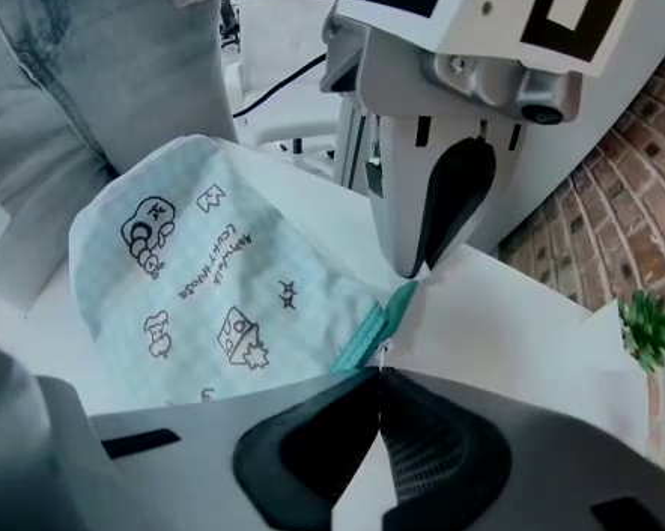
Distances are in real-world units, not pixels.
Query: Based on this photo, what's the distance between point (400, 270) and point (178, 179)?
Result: About 14.3 cm
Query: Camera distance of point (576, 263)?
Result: About 29.3 cm
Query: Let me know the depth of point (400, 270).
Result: About 13.5 cm
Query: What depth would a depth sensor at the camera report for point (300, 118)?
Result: About 85.0 cm
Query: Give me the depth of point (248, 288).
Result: About 11.1 cm
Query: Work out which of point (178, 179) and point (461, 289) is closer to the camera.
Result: Point (178, 179)
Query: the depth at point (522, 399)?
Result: About 10.8 cm
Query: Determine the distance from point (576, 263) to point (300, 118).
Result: About 104.3 cm
